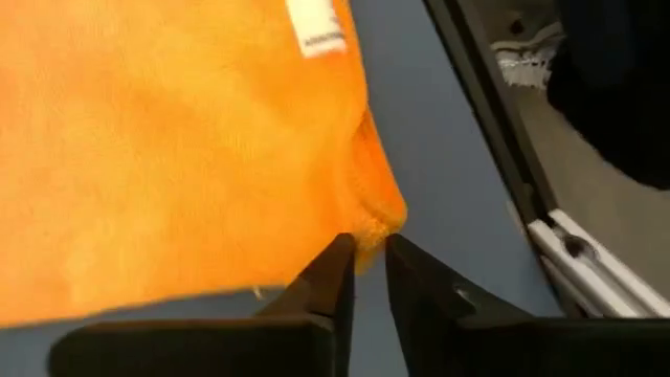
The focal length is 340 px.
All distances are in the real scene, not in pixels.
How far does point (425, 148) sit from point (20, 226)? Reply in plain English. About 17.5 cm apart.
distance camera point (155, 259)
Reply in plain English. Looks like 14.5 cm.
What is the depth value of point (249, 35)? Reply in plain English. The depth is 14.6 cm.
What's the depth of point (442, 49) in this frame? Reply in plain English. Approximately 15.9 cm.
